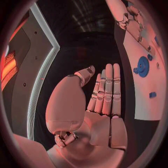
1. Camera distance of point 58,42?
about 1.26 m
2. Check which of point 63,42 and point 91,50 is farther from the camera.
point 63,42
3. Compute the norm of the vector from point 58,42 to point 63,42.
about 0.18 m
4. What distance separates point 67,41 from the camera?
about 1.24 m
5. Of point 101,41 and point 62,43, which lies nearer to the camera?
point 101,41
